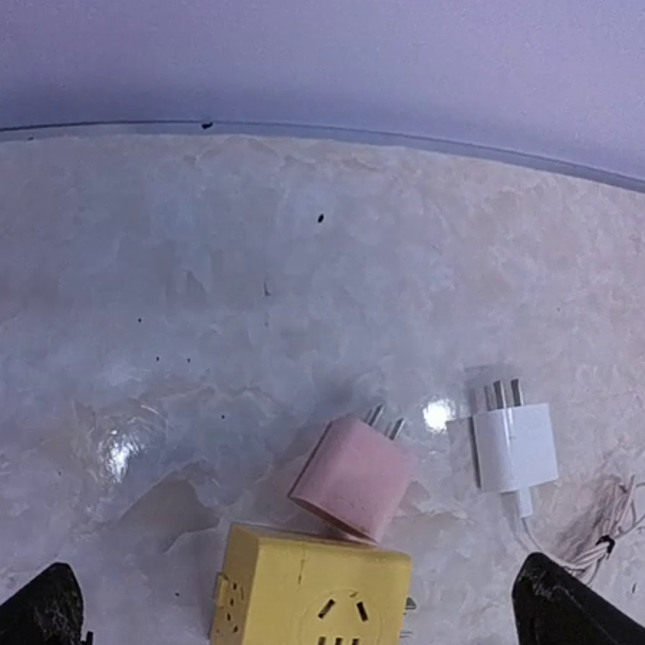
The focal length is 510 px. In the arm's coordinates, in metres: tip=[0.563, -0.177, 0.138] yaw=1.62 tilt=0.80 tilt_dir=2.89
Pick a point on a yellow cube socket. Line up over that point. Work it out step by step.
Yellow cube socket: at (309, 606)
Going straight down, the gripper lands at: (213, 539)
Error right in the picture ≈ 0.025 m
Error up in the picture ≈ -0.019 m
Picture right, in the arm's axes = (cos(yaw), sin(yaw)) = (cos(1.62), sin(1.62)) = (-0.049, 0.999)
Picture up, in the arm's axes = (-sin(yaw), cos(yaw)) = (-0.999, -0.049)
Move = error right · picture right + error up · picture up = 0.025 · (-0.049, 0.999) + (-0.019) · (-0.999, -0.049) = (0.018, 0.026) m
Goal = tip + move = (0.563, -0.177) + (0.018, 0.026) = (0.581, -0.151) m
Length of the move = √(0.018² + 0.026²) = 0.032 m
Lined up to begin with (within 0.02 m)? 0.032 ≥ 0.02, so no
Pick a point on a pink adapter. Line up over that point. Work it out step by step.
Pink adapter: at (354, 480)
Going straight down, the gripper lands at: (213, 539)
Error right in the picture ≈ 0.055 m
Error up in the picture ≈ 0.025 m
Picture right, in the arm's axes = (cos(yaw), sin(yaw)) = (cos(1.62), sin(1.62)) = (-0.049, 0.999)
Picture up, in the arm's axes = (-sin(yaw), cos(yaw)) = (-0.999, -0.049)
Move = error right · picture right + error up · picture up = 0.055 · (-0.049, 0.999) + 0.025 · (-0.999, -0.049) = (-0.028, 0.054) m
Goal = tip + move = (0.563, -0.177) + (-0.028, 0.054) = (0.535, -0.123) m
Length of the move = √((-0.028)² + 0.054²) = 0.061 m
Lined up to begin with (within 0.02 m)? 0.061 ≥ 0.02, so no
